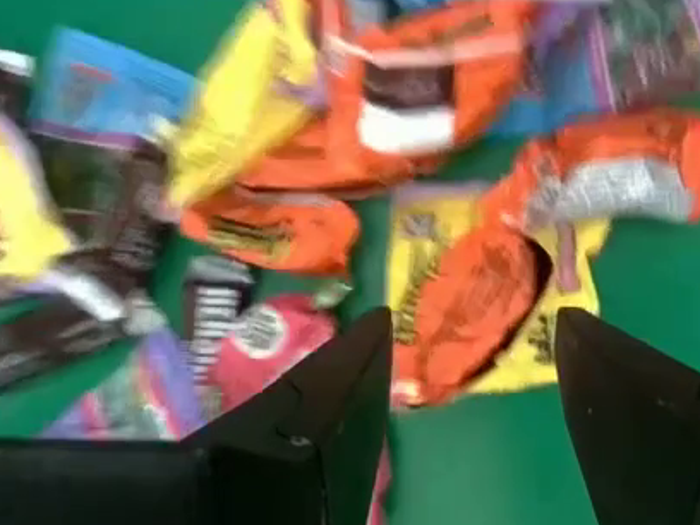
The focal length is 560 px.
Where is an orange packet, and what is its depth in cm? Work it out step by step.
Position in the image: (283, 232)
Edges: (264, 266), (273, 197)
Size in pixels = √((273 − 264)² + (266 − 197)²) = 70 px
Real size ≈ 2.5 cm
Depth = focal length × real size / size in pixels = 560 × 2.5 / 70 = 20.0 cm
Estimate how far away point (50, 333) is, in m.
0.212
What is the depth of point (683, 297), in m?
0.187
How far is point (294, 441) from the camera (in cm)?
5.8
